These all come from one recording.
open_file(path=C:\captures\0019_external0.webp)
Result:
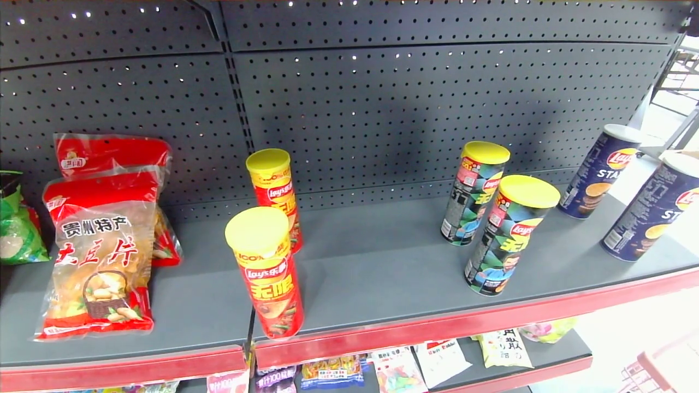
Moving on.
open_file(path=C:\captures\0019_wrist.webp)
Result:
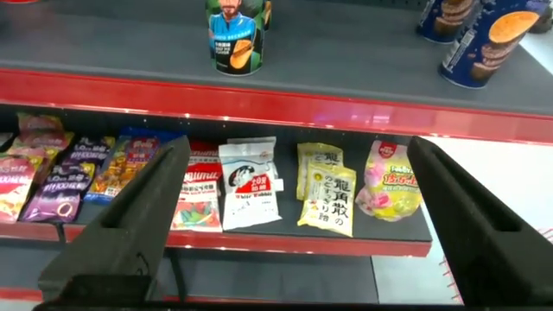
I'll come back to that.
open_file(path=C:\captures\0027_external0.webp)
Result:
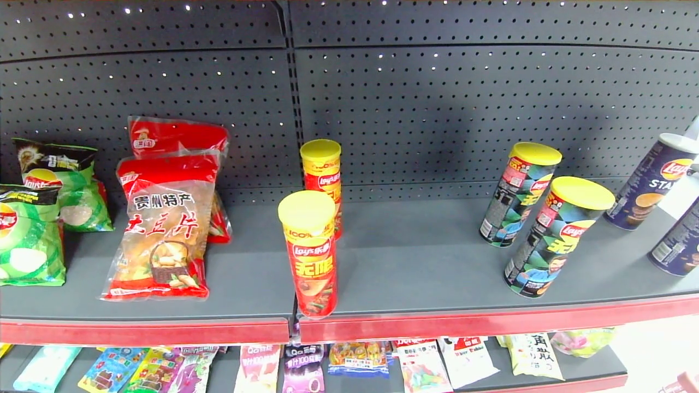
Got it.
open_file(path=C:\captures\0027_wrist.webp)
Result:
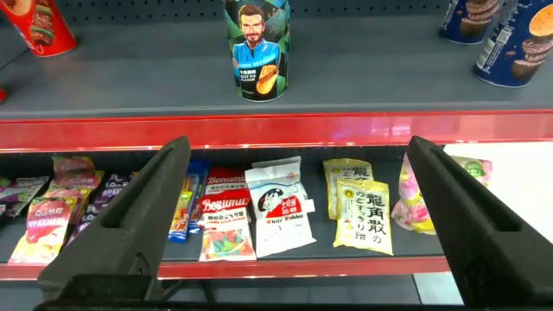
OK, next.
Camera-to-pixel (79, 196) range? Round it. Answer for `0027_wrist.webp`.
29 in
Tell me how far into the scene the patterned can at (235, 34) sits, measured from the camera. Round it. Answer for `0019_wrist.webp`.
12 in
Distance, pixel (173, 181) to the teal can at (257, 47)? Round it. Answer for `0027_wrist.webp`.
9 in
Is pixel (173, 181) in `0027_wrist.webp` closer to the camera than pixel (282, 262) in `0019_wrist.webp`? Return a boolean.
true
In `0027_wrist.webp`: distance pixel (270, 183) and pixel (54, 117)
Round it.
18 in
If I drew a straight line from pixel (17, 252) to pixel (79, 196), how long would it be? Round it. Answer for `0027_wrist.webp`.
7 in
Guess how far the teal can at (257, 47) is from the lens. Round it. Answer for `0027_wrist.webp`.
12 in
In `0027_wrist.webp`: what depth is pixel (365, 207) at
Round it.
27 in
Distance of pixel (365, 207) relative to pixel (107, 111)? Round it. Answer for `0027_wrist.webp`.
23 in
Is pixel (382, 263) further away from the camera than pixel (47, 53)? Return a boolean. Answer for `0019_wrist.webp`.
true
